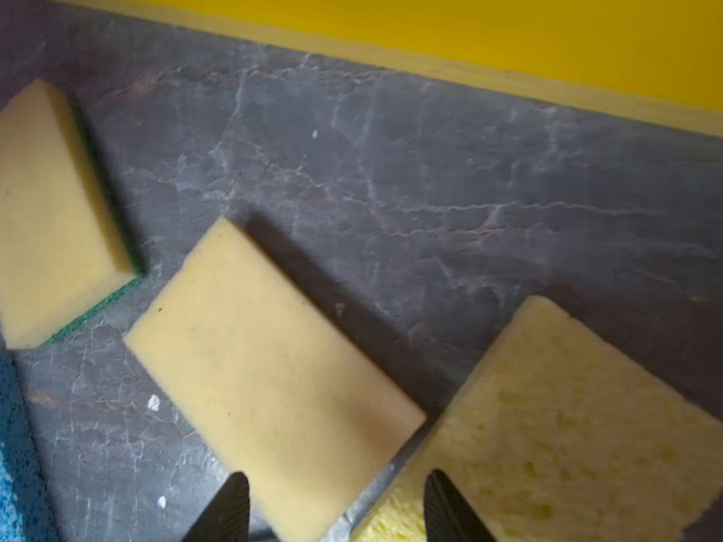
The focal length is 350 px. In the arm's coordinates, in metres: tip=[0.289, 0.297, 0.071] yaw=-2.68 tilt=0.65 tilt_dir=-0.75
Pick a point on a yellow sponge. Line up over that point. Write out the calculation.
Yellow sponge: at (551, 424)
Where the gripper would land: (353, 453)
Error right in the image: about 0.069 m
Error up in the image: about 0.011 m
Image right, in the arm's axes = (cos(yaw), sin(yaw)) = (cos(-2.68), sin(-2.68)) = (-0.895, -0.445)
Image up, in the arm's axes = (-sin(yaw), cos(yaw)) = (0.445, -0.895)
Move = error right * image right + error up * image up = 0.069 * (-0.895, -0.445) + 0.011 * (0.445, -0.895) = (-0.057, -0.041) m
Goal = tip + move = (0.289, 0.297) + (-0.057, -0.041) = (0.232, 0.256) m
Distance to move = sqrt((-0.057)^2 + (-0.041)^2) = 0.070 m
Already lined up (within 0.02 m)? 0.070 >= 0.02, so no
